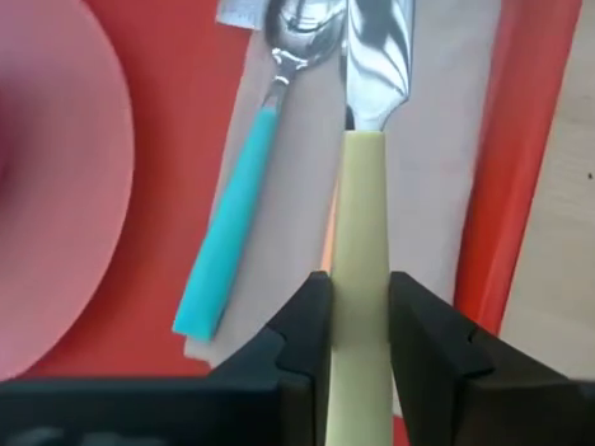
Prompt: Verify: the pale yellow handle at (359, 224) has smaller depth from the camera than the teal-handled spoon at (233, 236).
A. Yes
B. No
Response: A

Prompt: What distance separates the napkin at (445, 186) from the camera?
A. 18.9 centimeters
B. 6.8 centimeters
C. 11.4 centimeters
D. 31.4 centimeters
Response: A

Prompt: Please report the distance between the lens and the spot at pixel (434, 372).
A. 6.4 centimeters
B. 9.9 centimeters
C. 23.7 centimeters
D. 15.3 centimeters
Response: A

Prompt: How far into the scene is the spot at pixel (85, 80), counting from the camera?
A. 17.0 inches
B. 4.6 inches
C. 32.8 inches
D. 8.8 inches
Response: D

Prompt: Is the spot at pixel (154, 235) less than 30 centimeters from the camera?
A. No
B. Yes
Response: B

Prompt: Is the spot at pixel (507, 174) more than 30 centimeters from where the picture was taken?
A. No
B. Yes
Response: A

